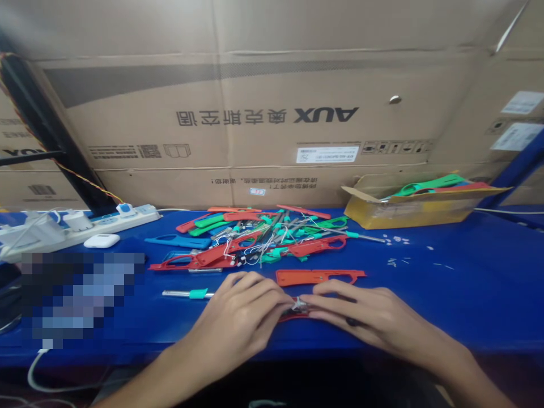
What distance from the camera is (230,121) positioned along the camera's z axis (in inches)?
15.25

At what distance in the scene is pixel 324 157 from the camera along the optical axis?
1.515 ft

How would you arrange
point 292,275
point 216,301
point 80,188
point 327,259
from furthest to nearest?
point 80,188, point 327,259, point 292,275, point 216,301

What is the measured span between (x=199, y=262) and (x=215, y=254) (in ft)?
0.11

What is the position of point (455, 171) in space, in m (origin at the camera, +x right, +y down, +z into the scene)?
(0.479, -0.114, 0.538)

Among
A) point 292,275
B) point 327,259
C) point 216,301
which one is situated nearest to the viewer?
point 216,301

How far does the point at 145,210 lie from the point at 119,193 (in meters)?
0.12

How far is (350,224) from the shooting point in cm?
48.3

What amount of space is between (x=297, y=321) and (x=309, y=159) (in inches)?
16.43

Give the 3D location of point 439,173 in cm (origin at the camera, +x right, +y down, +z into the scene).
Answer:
(45.0, -10.9, 54.8)

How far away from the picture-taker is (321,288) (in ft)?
0.78

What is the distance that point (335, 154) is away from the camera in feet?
1.51

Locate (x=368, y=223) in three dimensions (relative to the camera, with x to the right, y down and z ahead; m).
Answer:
(0.227, 0.061, 0.462)

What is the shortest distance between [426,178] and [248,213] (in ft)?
1.67

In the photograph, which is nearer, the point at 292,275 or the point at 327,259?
the point at 292,275

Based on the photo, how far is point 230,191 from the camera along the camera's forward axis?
20.02 inches

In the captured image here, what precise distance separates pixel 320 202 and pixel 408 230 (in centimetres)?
22.6

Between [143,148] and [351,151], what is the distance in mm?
500

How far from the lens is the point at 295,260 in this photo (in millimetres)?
350

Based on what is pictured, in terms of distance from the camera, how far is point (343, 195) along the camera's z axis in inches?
21.92

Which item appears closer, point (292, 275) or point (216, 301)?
point (216, 301)

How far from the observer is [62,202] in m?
0.47

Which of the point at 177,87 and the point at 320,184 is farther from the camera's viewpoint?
the point at 320,184
